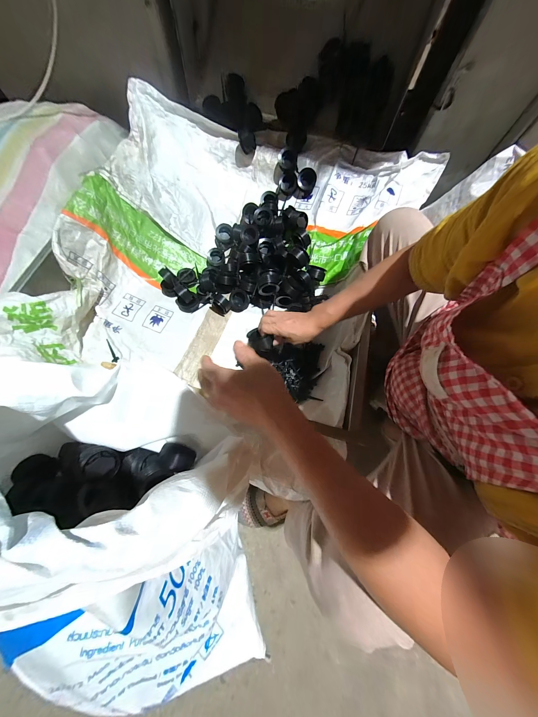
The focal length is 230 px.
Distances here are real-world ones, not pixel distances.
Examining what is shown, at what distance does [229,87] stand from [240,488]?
42.43 inches

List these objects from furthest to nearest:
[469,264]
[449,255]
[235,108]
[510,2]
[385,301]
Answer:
[235,108], [510,2], [385,301], [449,255], [469,264]

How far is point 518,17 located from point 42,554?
1.16m

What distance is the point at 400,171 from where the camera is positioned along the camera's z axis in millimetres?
656

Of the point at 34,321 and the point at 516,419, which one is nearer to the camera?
the point at 516,419

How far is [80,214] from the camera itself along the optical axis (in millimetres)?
604

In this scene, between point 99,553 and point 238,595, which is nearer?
point 99,553

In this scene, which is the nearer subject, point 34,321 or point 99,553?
point 99,553

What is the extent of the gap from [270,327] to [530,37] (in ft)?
2.93

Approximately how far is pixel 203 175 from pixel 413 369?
0.85 meters

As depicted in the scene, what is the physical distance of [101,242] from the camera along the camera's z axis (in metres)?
0.65

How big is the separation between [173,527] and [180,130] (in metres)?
1.01

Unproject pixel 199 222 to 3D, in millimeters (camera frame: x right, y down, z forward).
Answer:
(-228, -449, 755)

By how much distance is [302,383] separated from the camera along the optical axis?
58.2 cm

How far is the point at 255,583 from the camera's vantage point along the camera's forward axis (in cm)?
54.3

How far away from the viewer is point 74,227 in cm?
60.4

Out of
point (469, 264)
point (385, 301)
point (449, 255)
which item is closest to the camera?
point (469, 264)

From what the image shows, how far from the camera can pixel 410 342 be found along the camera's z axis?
43.3 centimetres

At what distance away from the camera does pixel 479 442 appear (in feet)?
0.77

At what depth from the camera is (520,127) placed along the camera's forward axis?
55.3cm

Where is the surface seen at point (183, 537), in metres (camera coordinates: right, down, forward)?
(-0.085, 0.179, 0.229)

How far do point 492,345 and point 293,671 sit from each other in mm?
771

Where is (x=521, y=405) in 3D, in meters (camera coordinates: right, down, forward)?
(0.193, 0.036, 0.175)
